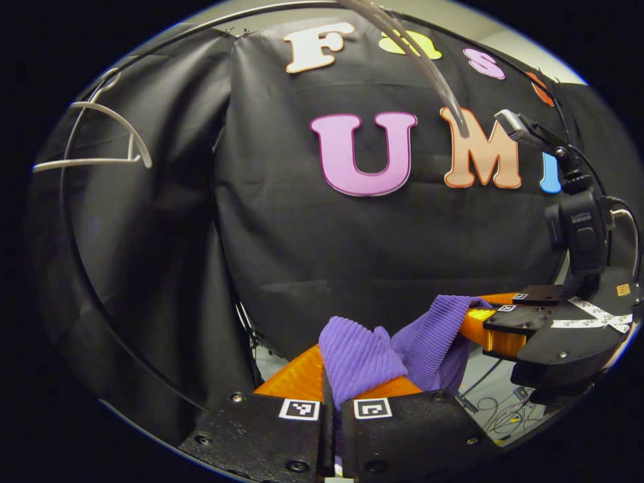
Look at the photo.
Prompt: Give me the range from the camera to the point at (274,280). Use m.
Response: 0.481

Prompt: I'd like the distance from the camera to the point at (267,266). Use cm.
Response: 48.1

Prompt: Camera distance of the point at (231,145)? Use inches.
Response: 17.4

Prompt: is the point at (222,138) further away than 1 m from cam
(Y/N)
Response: N

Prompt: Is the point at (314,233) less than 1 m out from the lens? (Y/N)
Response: Y

